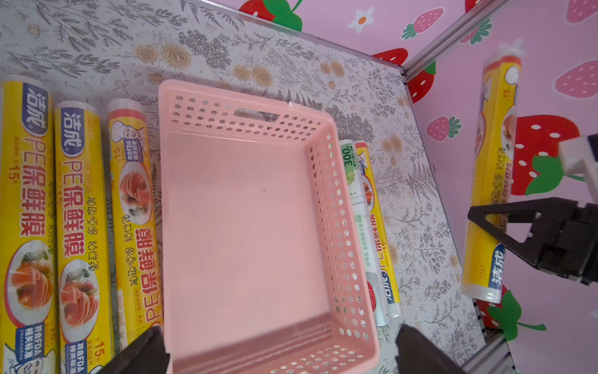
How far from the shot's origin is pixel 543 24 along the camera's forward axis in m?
0.557

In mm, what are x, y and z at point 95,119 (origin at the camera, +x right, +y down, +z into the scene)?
(-226, -69, 258)

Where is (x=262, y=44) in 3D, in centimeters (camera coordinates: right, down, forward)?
(-7.3, -25.4, 47.1)

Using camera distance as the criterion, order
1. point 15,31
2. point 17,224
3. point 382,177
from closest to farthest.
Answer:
1. point 17,224
2. point 15,31
3. point 382,177

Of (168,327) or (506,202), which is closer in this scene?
(168,327)

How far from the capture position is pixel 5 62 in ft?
0.839

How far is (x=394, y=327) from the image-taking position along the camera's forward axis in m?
0.438

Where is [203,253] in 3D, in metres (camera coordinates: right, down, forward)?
(-0.124, 0.081, 0.305)

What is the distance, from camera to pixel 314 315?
14.26 inches

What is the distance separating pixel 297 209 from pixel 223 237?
12.9 centimetres

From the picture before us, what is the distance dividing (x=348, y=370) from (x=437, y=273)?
1.179 feet

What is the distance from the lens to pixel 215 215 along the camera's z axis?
1.072 ft

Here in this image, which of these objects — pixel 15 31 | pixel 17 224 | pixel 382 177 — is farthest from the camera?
pixel 382 177

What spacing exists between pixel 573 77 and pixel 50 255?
872 millimetres

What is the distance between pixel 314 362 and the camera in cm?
30.3

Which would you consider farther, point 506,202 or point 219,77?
point 219,77

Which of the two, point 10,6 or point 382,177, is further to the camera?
point 382,177

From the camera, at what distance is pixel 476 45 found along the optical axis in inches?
25.72

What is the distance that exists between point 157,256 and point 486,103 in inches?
17.16

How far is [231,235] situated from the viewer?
331 millimetres

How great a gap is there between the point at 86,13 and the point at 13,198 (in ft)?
0.839

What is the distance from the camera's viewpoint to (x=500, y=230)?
29.5 cm

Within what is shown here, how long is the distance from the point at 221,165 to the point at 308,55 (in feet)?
1.062
